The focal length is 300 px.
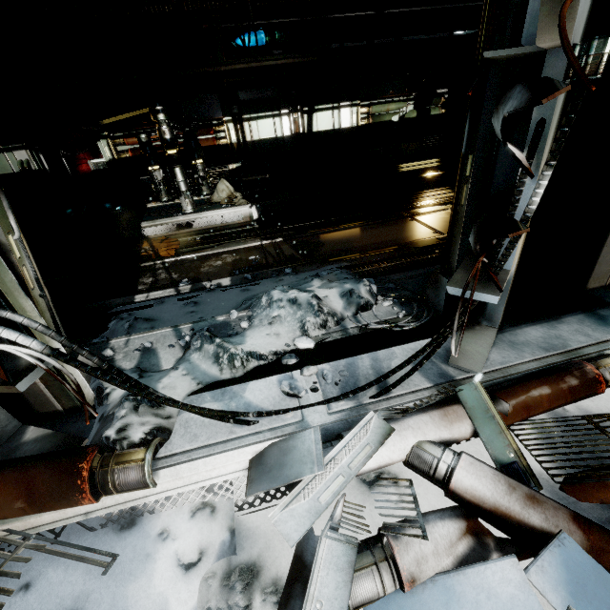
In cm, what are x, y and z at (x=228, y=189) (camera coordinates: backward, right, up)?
(-889, -224, 338)

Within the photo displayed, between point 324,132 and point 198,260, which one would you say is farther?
point 324,132

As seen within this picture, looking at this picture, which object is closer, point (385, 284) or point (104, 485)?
point (104, 485)

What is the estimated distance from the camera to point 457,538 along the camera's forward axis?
1599 mm

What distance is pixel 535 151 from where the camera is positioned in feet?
5.47

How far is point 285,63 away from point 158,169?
4.04 metres

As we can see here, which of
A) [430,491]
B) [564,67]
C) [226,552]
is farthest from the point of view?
[430,491]

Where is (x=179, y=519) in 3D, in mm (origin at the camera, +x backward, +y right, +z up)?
(-1971, -810, -1389)

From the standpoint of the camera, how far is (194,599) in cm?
170

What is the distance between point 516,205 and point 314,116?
29.4 feet

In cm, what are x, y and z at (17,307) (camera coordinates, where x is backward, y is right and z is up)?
(-205, -193, -2)

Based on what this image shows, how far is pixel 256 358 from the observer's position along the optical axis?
2.83 meters

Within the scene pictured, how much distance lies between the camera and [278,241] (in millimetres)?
6848

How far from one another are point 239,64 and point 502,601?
370 inches

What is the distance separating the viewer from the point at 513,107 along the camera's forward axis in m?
1.52

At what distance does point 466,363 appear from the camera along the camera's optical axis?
96.9 inches

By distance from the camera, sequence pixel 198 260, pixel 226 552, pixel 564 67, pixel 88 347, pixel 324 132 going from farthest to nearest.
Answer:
pixel 324 132, pixel 198 260, pixel 88 347, pixel 226 552, pixel 564 67

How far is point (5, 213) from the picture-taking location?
6.58 ft

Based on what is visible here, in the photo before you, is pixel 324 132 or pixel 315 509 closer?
pixel 315 509

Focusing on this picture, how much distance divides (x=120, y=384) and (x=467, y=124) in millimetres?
3076

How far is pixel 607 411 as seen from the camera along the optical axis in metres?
2.33

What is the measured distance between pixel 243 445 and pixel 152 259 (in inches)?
223

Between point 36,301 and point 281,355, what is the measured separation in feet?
6.39
